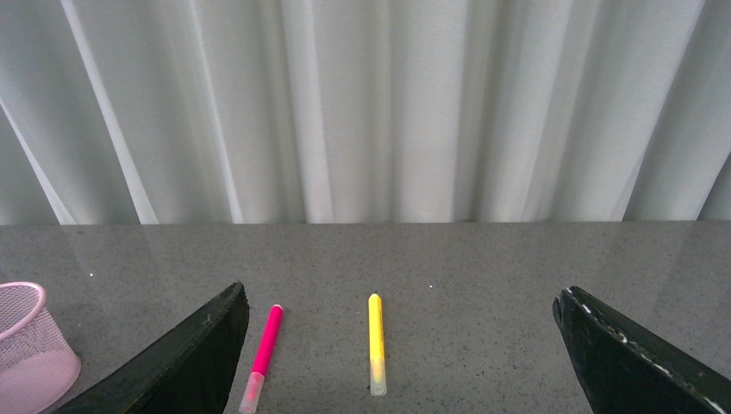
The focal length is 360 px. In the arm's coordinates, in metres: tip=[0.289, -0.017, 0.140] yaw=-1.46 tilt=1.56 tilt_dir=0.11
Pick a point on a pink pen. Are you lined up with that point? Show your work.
Pink pen: pixel (263, 354)
Spot straight below the gripper: below the picture
Gap right in the picture: about -0.136 m
Gap up in the picture: about 0.176 m
Picture right, in the arm's axes = (cos(yaw), sin(yaw)) = (cos(-1.46), sin(-1.46)) = (0.111, -0.994)
Picture up, in the arm's axes = (-sin(yaw), cos(yaw)) = (0.994, 0.111)
Move = gap right * picture right + gap up * picture up = -0.136 * (0.111, -0.994) + 0.176 * (0.994, 0.111) = (0.160, 0.155) m
Target = tip + move = (0.289, -0.017) + (0.160, 0.155) = (0.449, 0.138) m
Length of the move = sqrt(0.160^2 + 0.155^2) = 0.223 m
Lined up (within 0.02 m)? 0.223 >= 0.02, so no
